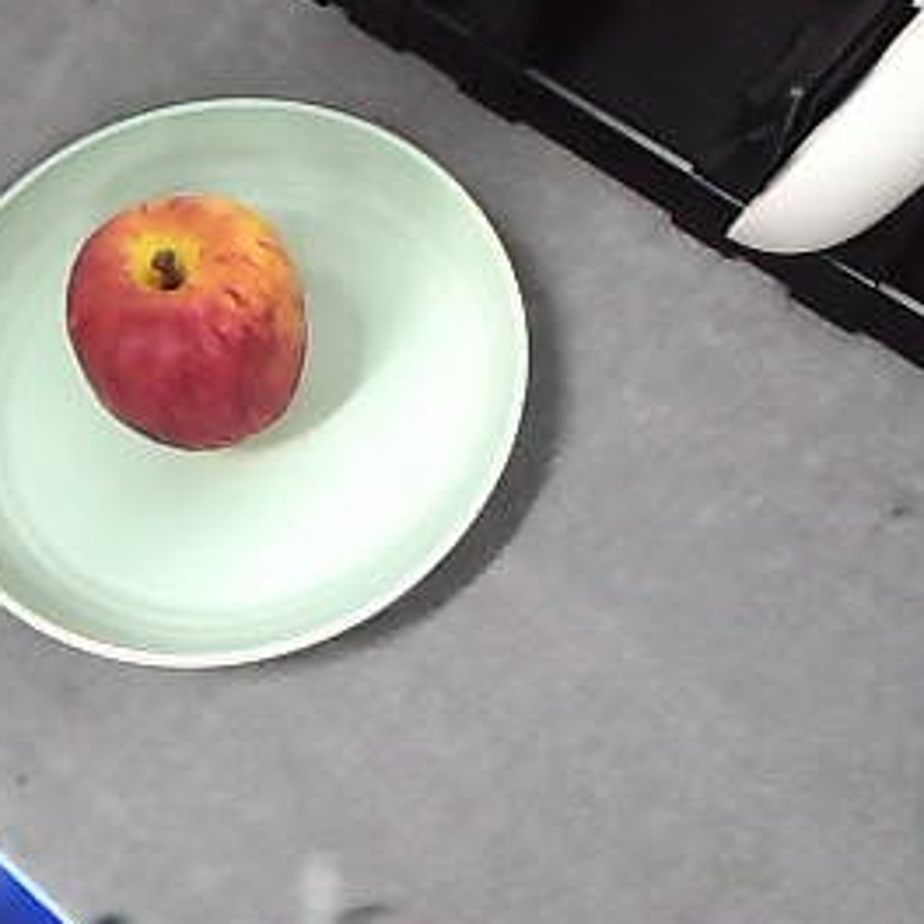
The distance of the apple @ x=187, y=320 from the plate @ x=379, y=383 is about 7.9 centimetres.
The physical width of the apple comes out to 7.1 centimetres.
The z-distance from the camera to the apple is 45.1 centimetres.
The estimated depth of the plate from the camera is 50.2 centimetres.
